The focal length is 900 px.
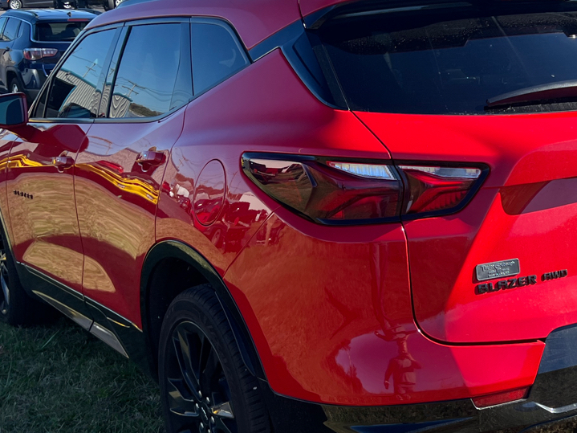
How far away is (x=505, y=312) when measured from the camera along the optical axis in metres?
2.38

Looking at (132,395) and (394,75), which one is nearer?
(394,75)

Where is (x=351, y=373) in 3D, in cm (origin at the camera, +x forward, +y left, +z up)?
(240, -17, -42)

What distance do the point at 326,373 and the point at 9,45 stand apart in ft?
45.6

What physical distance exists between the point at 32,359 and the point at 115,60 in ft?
5.86

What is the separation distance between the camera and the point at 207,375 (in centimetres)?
306

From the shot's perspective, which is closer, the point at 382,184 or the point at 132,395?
the point at 382,184

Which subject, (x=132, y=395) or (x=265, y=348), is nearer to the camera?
(x=265, y=348)

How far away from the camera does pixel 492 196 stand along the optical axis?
2.35 meters

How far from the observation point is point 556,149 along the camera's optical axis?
2.39 metres

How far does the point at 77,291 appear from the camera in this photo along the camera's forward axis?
4.21 meters

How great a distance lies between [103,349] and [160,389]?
1.72 meters

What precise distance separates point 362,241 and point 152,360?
1.46m

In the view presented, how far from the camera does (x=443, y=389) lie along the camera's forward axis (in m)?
2.33

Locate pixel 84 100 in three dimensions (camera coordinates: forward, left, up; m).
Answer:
(4.21, 0.91, 0.52)

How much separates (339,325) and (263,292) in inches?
11.4

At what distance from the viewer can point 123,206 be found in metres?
3.54

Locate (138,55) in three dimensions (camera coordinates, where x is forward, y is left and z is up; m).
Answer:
(3.76, 0.60, 0.65)

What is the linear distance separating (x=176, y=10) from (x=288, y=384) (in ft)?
5.47

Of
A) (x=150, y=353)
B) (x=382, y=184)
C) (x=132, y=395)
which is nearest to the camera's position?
(x=382, y=184)

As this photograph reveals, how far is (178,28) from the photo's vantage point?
11.4 ft

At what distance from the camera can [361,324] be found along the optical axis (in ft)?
7.81

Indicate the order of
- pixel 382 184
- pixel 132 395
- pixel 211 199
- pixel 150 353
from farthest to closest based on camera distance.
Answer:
pixel 132 395 → pixel 150 353 → pixel 211 199 → pixel 382 184
